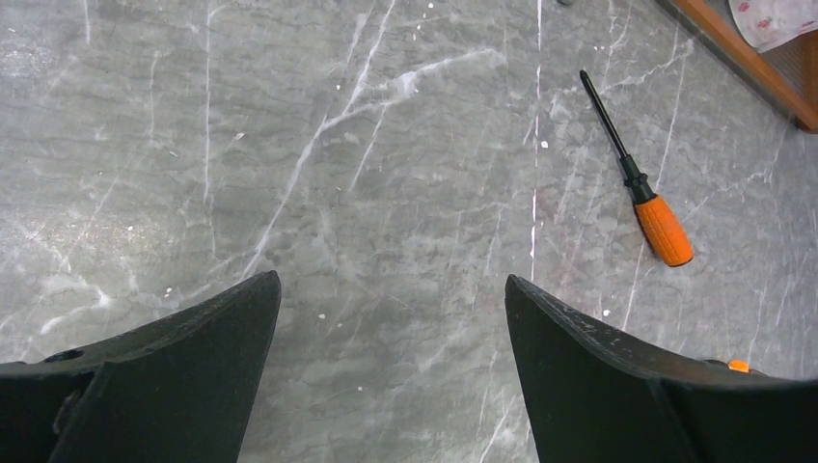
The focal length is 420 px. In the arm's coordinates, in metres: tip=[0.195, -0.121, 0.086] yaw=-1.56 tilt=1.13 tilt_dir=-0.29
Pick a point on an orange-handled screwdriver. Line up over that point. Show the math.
Orange-handled screwdriver: pixel (664, 231)
Where the gripper would land: (315, 286)
Gap right in the image ≈ 0.292 m
Gap up in the image ≈ 0.052 m
Image right, in the arm's axes = (cos(yaw), sin(yaw)) = (cos(-1.56), sin(-1.56)) = (0.011, -1.000)
Image up, in the arm's axes = (-sin(yaw), cos(yaw)) = (1.000, 0.011)
Move = gap right · image right + gap up · image up = 0.292 · (0.011, -1.000) + 0.052 · (1.000, 0.011) = (0.055, -0.291) m
Target = tip + move = (0.195, -0.121) + (0.055, -0.291) = (0.250, -0.412) m
Length of the move = √(0.055² + (-0.291)²) = 0.296 m
Lined up to begin with (within 0.02 m)? 0.296 ≥ 0.02, so no
